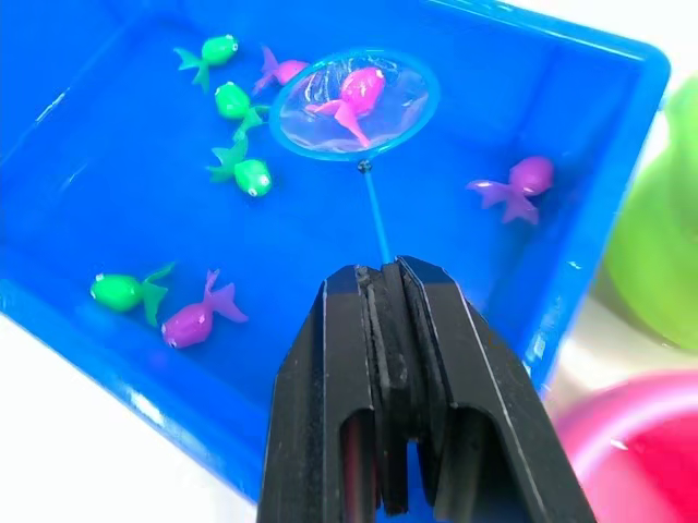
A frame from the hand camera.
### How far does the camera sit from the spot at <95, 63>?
25.4 cm

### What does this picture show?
A black gripper holds a small blue net with a pink toy fish in it, over a blue tray with more green, pink and purple toy fish.

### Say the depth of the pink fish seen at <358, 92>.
19.4 cm

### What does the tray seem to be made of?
It seems to be made of shiny plastic.

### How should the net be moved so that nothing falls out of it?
Slowly, keeping it level.

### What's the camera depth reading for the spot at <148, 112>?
26.4 cm

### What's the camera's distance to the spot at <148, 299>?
20.9 cm

